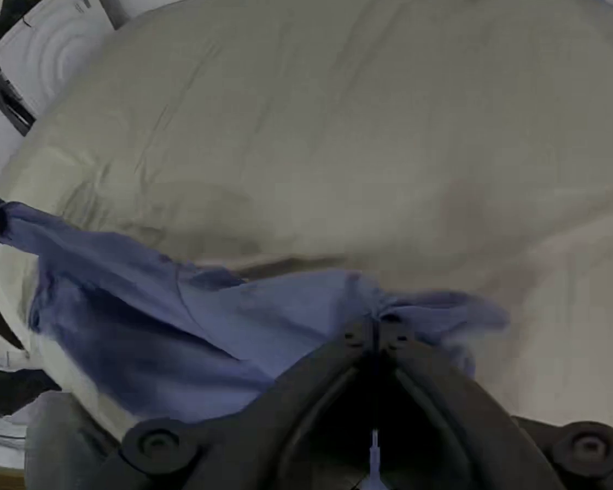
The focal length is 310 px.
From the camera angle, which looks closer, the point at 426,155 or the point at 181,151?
the point at 426,155

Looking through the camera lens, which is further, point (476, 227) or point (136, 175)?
point (136, 175)

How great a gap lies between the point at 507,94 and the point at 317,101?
0.28m

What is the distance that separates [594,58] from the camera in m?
0.30

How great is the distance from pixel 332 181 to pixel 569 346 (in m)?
0.31

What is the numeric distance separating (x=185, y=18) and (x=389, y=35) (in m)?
0.72

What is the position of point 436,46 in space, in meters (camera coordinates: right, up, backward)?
(0.206, 0.329, -0.409)

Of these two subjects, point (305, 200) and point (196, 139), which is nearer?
point (305, 200)

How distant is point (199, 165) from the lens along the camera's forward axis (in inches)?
16.73

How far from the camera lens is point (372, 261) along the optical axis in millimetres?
302

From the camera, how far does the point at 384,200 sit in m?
0.32

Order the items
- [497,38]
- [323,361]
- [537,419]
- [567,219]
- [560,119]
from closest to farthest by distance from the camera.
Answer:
1. [323,361]
2. [537,419]
3. [567,219]
4. [560,119]
5. [497,38]

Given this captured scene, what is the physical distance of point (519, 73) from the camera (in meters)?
0.34

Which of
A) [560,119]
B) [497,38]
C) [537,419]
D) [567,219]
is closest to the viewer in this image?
[537,419]

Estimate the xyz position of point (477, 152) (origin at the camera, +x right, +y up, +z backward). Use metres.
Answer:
(0.196, 0.104, -0.309)

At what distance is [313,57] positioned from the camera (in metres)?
0.47

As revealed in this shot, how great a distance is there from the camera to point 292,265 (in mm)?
326

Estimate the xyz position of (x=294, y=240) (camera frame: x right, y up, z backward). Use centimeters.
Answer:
(-1.3, 0.5, -33.6)

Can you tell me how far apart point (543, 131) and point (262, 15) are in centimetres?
68.8

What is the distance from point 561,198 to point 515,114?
136 mm

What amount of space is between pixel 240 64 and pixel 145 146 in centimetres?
23.3

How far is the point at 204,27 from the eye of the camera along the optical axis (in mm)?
681

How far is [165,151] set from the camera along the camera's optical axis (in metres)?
0.46
